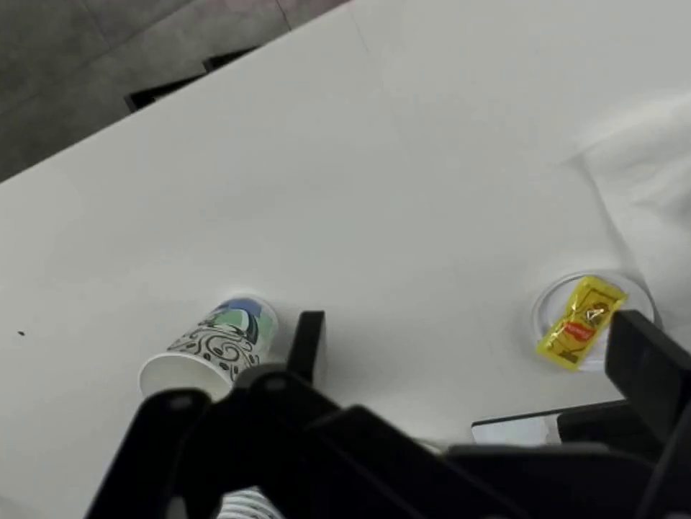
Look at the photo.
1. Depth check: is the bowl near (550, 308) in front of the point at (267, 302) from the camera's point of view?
Yes
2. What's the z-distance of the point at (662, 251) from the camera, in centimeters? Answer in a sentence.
From where the picture was taken, the point at (662, 251) is about 38.4 centimeters away.
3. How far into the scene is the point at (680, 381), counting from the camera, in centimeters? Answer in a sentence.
Along the camera's viewing axis, the point at (680, 381) is 12.1 centimeters out.
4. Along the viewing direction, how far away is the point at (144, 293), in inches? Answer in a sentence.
The range from the camera to the point at (144, 293) is 20.9 inches.
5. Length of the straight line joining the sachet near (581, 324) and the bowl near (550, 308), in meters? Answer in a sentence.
The distance from the sachet near (581, 324) to the bowl near (550, 308) is 0.028 meters.
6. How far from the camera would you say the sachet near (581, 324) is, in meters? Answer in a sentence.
From the viewpoint of this photo, the sachet near (581, 324) is 0.414 meters away.
